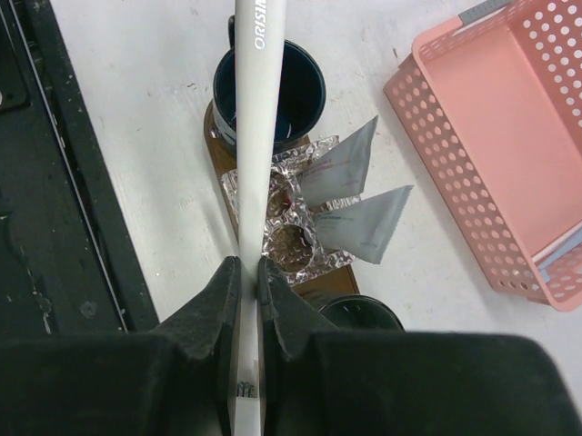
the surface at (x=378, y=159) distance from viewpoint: 18 inches
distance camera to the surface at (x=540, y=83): 20 inches
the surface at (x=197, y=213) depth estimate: 16 inches
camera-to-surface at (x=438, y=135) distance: 16 inches
